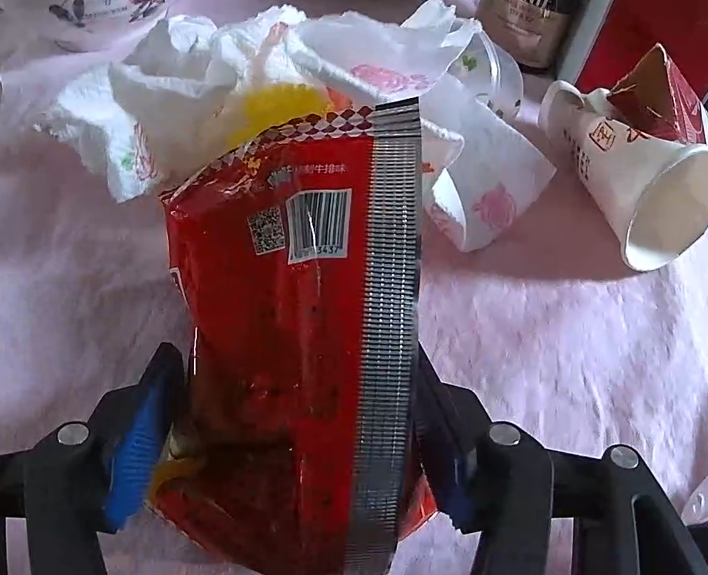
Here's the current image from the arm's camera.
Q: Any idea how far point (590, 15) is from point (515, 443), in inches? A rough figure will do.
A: About 9in apart.
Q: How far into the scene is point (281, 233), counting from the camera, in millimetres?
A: That's 87mm.
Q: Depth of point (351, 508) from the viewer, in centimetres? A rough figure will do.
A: Close to 8cm.
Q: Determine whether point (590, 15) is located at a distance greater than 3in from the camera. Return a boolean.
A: True
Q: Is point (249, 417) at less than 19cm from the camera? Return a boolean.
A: True
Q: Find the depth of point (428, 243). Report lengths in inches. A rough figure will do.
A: I'd say 6in.
